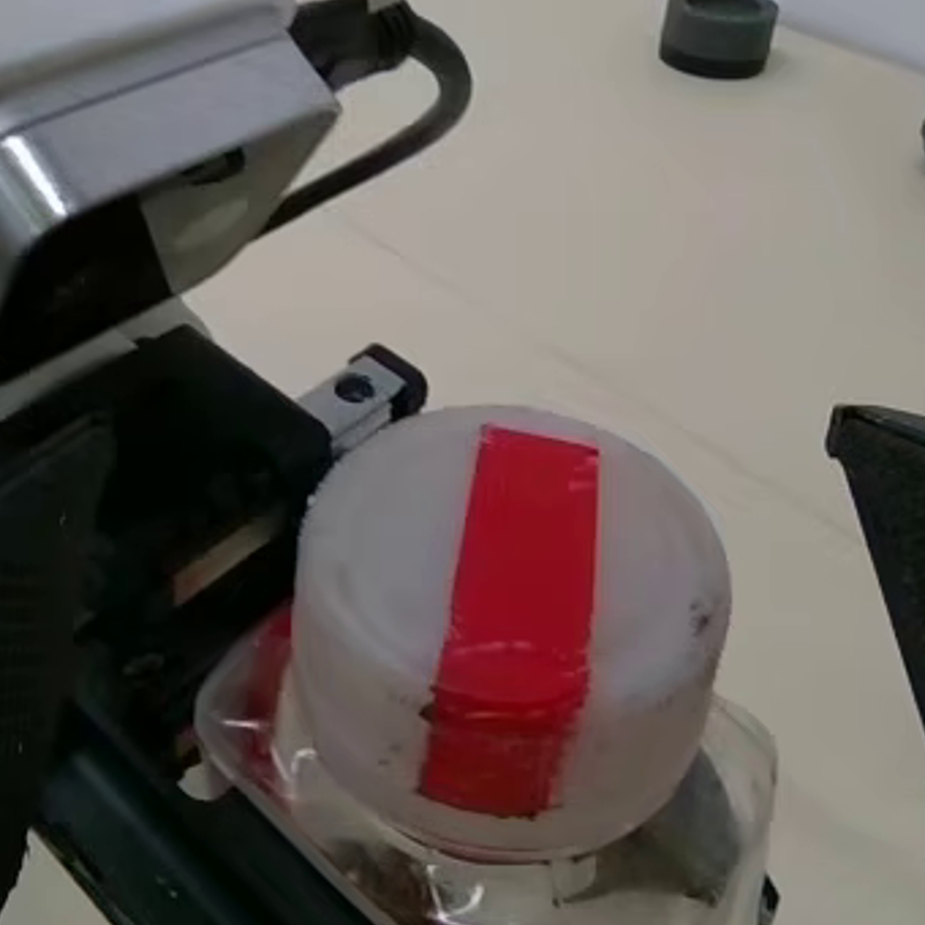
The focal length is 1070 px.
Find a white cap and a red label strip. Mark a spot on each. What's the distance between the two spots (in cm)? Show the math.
White cap: at (515, 594), depth ≈ 8.9 cm
Red label strip: at (515, 657), depth ≈ 8.5 cm
Gap across the image ≈ 0.4 cm
Depth gap = 8.9 - 8.5 = 0.4 cm
Distance = sqrt(gap across the image^2 + depth gap^2) = sqrt(0.4^2 + 0.4^2) = 0.6 cm
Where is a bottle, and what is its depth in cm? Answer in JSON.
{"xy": [477, 722], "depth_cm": 8.4}
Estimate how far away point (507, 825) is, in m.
0.09
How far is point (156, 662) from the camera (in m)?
0.13
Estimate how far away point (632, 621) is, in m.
0.09
